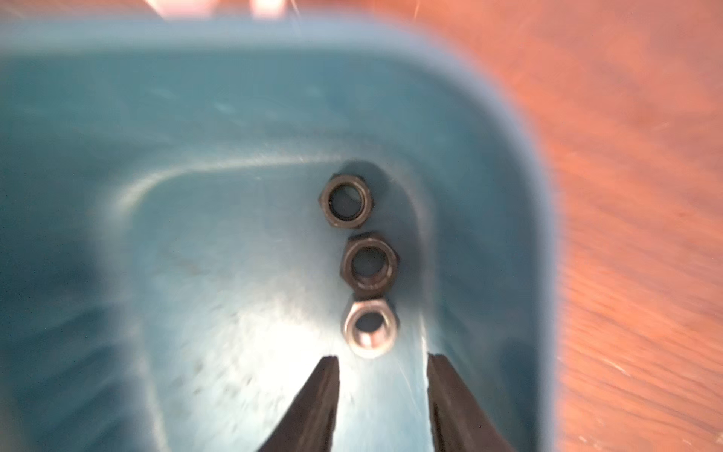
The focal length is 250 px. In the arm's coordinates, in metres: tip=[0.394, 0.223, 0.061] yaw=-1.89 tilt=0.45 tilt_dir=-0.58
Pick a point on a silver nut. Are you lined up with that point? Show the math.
Silver nut: pixel (371, 328)
Going straight down, the gripper lands at: (378, 341)
Gap right in the picture ≈ -0.003 m
Gap up in the picture ≈ 0.004 m
Picture right, in the arm's axes = (cos(yaw), sin(yaw)) = (cos(-1.89), sin(-1.89)) = (-0.314, -0.949)
Picture up, in the arm's axes = (-sin(yaw), cos(yaw)) = (0.949, -0.314)
Move = gap right * picture right + gap up * picture up = -0.003 * (-0.314, -0.949) + 0.004 * (0.949, -0.314) = (0.005, 0.002) m
New position = tip + move = (0.394, 0.223) + (0.005, 0.002) = (0.399, 0.225) m
Length of the move = sqrt(0.005^2 + 0.002^2) = 0.005 m
Lined up (within 0.02 m)? 0.005 < 0.02, so yes
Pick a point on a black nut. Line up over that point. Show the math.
Black nut: pixel (345, 202)
Going straight down, the gripper lands at: (378, 341)
Gap right in the picture ≈ -0.015 m
Gap up in the picture ≈ 0.061 m
Picture right, in the arm's axes = (cos(yaw), sin(yaw)) = (cos(-1.89), sin(-1.89)) = (-0.314, -0.949)
Picture up, in the arm's axes = (-sin(yaw), cos(yaw)) = (0.949, -0.314)
Move = gap right * picture right + gap up * picture up = -0.015 * (-0.314, -0.949) + 0.061 * (0.949, -0.314) = (0.063, -0.005) m
New position = tip + move = (0.394, 0.223) + (0.063, -0.005) = (0.457, 0.218) m
Length of the move = sqrt(0.063^2 + (-0.005)^2) = 0.063 m
Already lined up (within 0.02 m)? 0.063 >= 0.02, so no
